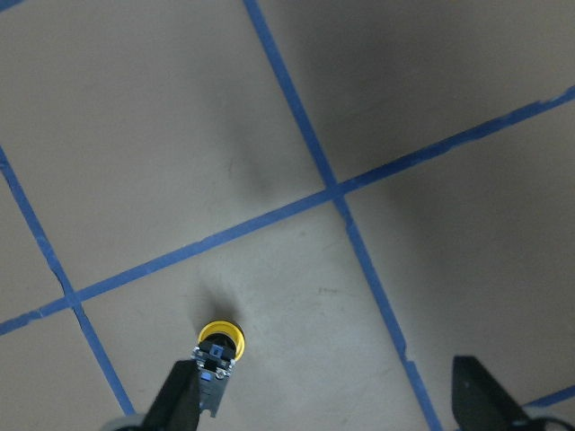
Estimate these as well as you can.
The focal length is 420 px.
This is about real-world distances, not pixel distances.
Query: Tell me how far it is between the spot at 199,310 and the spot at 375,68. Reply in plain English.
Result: They're about 21.9 cm apart.
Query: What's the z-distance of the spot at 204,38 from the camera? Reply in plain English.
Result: 29.0 cm from the camera.
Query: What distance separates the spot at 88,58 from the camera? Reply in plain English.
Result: It's about 29.4 cm away.
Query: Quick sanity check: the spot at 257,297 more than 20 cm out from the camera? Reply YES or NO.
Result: YES.
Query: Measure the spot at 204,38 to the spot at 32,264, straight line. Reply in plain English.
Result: 21.1 cm or so.
